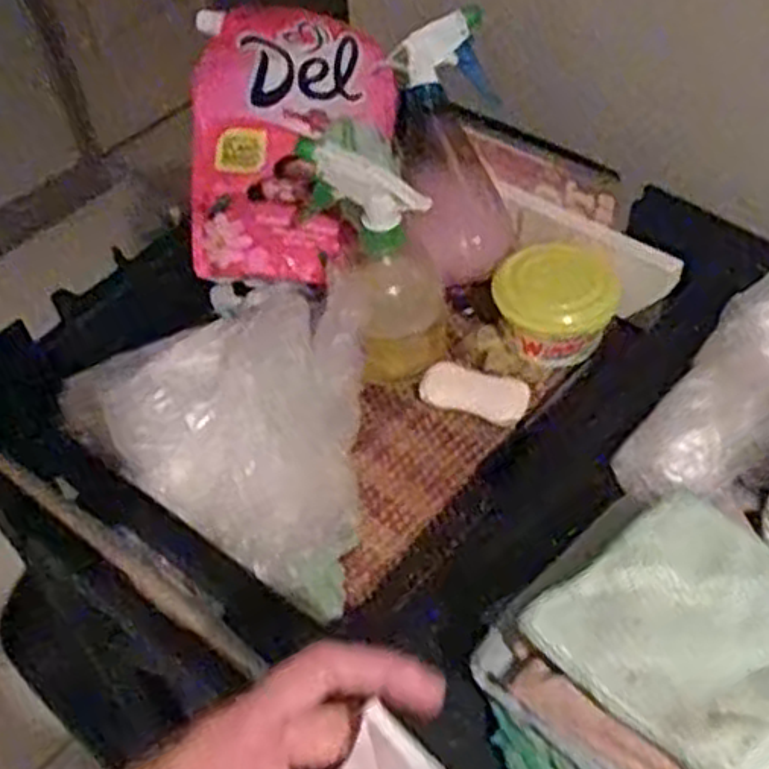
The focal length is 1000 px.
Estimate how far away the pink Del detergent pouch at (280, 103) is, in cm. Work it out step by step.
Opposite edges: (294, 8), (294, 282)
True span ≈ 22.7 cm
Span in pixels = 282 − 8 = 274 px
Distance = focal length × true span ÷ span in pixels = 1000 × 22.7 ÷ 274 = 82.8 cm
